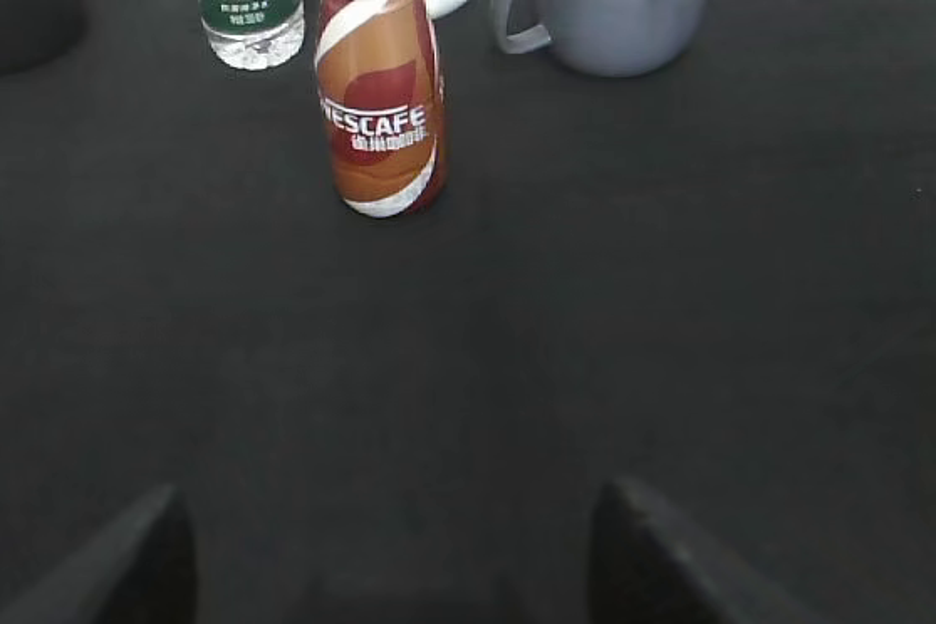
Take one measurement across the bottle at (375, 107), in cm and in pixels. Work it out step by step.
Actual size ≈ 4.9 cm
Edge pixels: (322, 109), (443, 106)
Size in pixels = √((443 − 322)² + (109 − 106)²) = 121 px
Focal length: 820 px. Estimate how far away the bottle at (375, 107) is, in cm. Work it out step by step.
Distance = focal length × actual size / size in pixels = 820 × 4.9 / 121 = 33.2 cm
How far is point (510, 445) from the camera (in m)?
0.287
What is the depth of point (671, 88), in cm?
40.2
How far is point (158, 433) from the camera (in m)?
0.308
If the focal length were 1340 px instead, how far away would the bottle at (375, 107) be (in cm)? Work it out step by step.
Distance = focal length × actual size / size in pixels = 1340 × 4.9 / 121 = 54.3 cm
